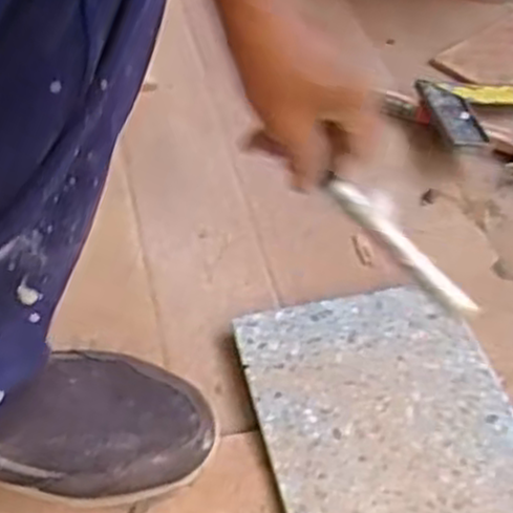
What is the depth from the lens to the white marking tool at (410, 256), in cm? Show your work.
Edge pixels: (332, 175), (476, 316)
Real size across the view: about 12.5 cm
Apparent size = sqrt((476 - 332)^2 + (316 - 175)^2) = 202 px
Focal length: about 810 px
Distance from the camera = focal length * real size / apparent size = 810 * 12.5 / 202 = 50.1 cm
